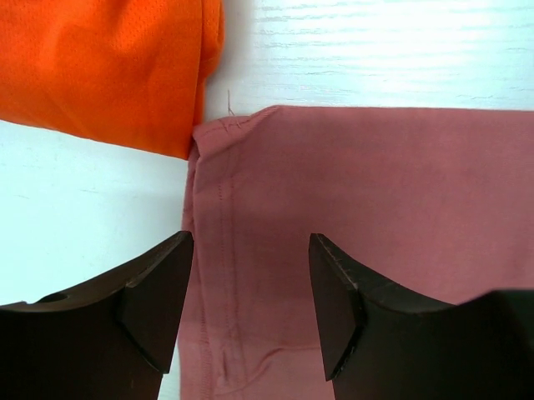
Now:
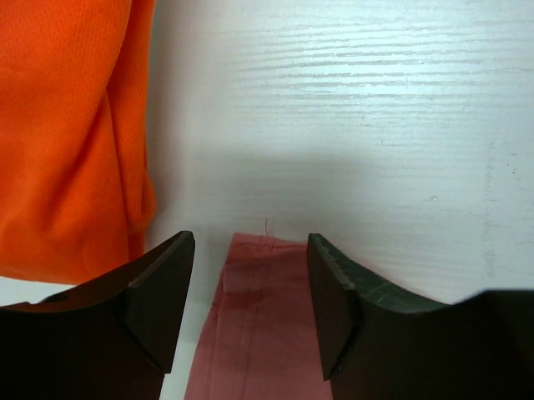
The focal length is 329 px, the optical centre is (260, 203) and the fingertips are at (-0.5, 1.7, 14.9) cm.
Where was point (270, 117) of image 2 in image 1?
out of view
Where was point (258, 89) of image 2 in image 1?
out of view
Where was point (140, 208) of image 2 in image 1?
[217, 31]
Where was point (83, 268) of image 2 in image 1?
[146, 108]
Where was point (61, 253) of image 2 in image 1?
[127, 74]
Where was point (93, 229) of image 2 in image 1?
[167, 43]
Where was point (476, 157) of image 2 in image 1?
out of view
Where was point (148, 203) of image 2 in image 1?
[222, 32]
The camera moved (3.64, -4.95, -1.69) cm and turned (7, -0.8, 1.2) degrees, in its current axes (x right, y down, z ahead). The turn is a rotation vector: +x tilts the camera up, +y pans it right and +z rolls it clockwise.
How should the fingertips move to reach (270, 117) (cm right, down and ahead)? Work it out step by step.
Match in image 1: out of view, so can't triangulate
Depth by eye ~ 15.6 cm
Right of the camera = (x - centre x) * depth / focal length = (270 - 260) * 15.6 / 329 = 0.5 cm
Down from the camera = (y - centre y) * depth / focal length = (117 - 203) * 15.6 / 329 = -4.1 cm
From the fingertips = (right, down, depth) - fingertips = (0.5, -4.1, 15.6) - (-0.5, 1.7, 14.9) = (1.0, -5.8, 0.7) cm
Between the fingers? no
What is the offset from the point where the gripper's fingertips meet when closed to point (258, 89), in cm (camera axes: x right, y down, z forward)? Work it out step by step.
Match in image 1: out of view, so can't triangulate
Depth by eye ~ 15.5 cm
Right of the camera = (x - centre x) * depth / focal length = (258 - 260) * 15.5 / 329 = -0.1 cm
Down from the camera = (y - centre y) * depth / focal length = (89 - 203) * 15.5 / 329 = -5.4 cm
From the fingertips = (right, down, depth) - fingertips = (-0.1, -5.4, 15.5) - (-0.5, 1.7, 14.9) = (0.4, -7.1, 0.6) cm
Between the fingers? no
